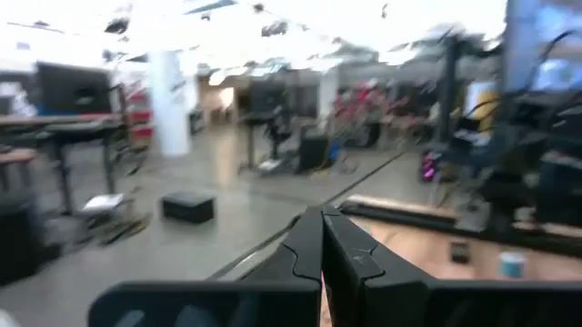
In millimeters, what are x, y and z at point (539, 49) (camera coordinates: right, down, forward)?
(744, -353, 881)

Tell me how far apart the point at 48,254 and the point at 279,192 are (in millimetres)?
2256

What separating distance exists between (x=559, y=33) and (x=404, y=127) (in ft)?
13.75

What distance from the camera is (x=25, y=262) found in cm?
206.7

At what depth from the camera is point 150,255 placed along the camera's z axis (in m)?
2.25

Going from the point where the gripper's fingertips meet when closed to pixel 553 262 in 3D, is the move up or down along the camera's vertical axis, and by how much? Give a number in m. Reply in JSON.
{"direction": "down", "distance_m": 0.163}

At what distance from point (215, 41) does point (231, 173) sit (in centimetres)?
261.5

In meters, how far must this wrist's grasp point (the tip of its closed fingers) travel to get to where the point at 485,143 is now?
0.47

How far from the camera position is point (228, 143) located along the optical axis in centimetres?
579.5

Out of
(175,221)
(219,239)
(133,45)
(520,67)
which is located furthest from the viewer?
(133,45)

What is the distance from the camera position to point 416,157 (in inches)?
202.54

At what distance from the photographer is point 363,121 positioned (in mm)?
5116

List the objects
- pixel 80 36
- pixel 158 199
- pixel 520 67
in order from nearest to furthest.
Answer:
pixel 520 67 < pixel 158 199 < pixel 80 36

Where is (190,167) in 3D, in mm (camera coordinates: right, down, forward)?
(-1759, 24, 5020)

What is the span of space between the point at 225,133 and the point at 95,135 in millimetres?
3088

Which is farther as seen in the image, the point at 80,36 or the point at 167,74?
the point at 167,74

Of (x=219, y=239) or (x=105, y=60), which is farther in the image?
(x=105, y=60)

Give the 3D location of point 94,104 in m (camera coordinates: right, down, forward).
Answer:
(-1.899, -0.584, 2.777)

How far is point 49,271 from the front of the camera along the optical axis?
2.09 meters

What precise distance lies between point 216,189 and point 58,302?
222.5cm

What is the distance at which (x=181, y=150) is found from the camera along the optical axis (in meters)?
5.38

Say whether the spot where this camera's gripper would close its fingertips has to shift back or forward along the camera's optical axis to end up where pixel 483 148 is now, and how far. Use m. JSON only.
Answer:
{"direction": "forward", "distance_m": 0.361}

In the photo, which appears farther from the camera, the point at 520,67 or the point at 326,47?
the point at 326,47

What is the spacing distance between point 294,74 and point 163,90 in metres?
2.30

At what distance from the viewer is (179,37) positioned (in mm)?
5218

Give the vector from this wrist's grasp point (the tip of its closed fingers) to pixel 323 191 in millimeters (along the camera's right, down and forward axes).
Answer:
(353, 288, 3513)

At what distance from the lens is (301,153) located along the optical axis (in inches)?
168.37
